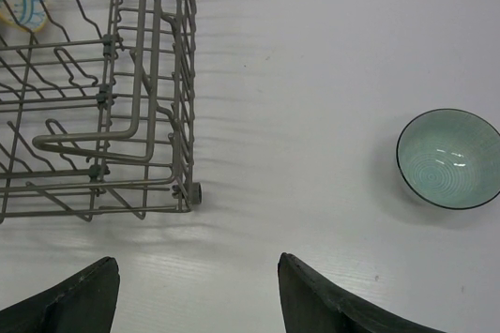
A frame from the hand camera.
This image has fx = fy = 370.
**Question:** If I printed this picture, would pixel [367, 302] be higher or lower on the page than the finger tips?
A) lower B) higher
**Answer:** A)

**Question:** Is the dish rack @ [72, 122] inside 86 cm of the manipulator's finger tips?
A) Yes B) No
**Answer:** A)

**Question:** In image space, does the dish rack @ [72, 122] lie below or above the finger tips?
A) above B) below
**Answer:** A)

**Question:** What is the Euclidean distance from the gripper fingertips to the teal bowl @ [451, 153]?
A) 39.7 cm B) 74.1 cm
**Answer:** A)

